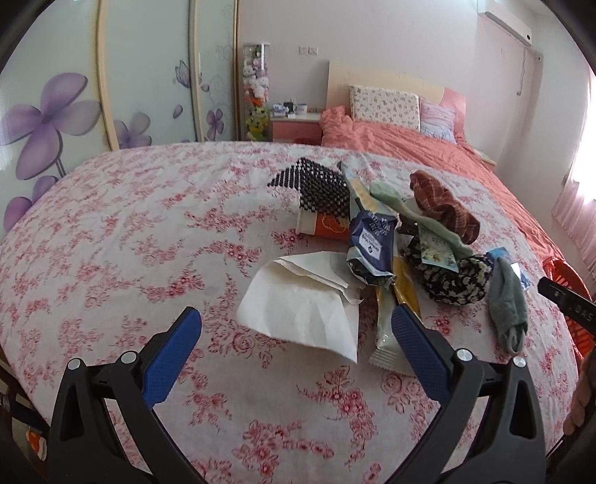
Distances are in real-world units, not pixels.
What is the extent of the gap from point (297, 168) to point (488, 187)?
1.512m

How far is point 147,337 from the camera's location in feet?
0.482

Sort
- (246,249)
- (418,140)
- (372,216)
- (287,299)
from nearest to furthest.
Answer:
(287,299), (372,216), (246,249), (418,140)

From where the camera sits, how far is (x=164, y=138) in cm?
105.3

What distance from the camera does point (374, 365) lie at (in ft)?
0.478

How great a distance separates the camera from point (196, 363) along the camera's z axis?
0.139m

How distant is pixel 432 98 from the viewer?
1.636 metres

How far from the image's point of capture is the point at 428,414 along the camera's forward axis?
0.366ft

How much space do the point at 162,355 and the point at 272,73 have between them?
2.373 m

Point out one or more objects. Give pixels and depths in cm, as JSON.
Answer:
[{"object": "bedside table", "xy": [295, 126], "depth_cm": 177.0}, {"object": "floral cloth", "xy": [130, 242], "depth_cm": 22.4}, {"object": "dark blue packet", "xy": [372, 245], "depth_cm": 16.5}, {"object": "bed", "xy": [428, 148], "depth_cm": 142.1}, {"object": "tabletop", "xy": [111, 231], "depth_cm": 23.6}, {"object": "white napkin", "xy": [301, 309], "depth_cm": 12.6}]

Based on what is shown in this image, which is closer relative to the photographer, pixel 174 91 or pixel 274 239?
pixel 274 239

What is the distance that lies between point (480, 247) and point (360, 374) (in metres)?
0.255

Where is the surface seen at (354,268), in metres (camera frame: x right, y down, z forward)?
(0.037, 0.016, 0.143)

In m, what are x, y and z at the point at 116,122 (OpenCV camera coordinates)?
(-0.770, -0.515, 0.653)

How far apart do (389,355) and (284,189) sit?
24.9 cm

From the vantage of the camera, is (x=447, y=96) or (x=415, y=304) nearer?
(x=415, y=304)

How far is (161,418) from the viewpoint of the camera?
102mm

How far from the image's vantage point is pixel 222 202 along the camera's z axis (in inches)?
11.31
